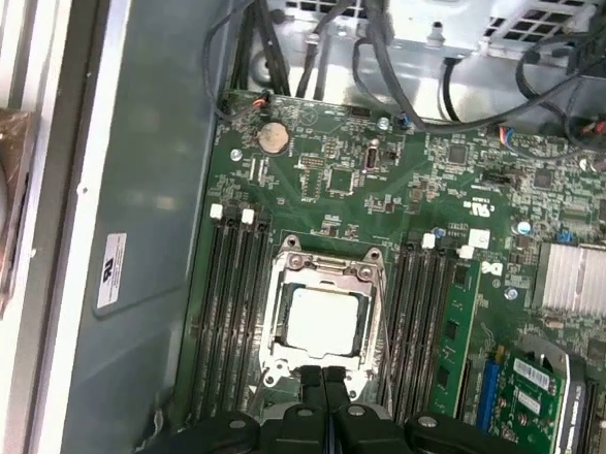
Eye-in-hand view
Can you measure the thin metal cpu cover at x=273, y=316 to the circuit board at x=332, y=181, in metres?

0.10

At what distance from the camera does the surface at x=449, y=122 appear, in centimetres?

27

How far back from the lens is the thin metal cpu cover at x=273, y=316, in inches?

11

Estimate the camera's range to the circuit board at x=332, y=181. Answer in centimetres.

27

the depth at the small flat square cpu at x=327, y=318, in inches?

10

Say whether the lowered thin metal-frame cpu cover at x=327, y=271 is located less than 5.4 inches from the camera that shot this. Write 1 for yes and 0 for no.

0

